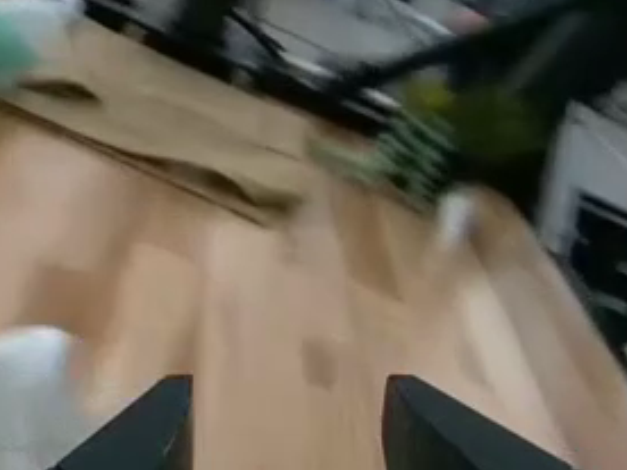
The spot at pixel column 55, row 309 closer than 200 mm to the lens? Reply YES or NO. NO.
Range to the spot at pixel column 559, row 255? 703 mm.
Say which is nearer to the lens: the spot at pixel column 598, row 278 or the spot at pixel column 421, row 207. The spot at pixel column 421, row 207.
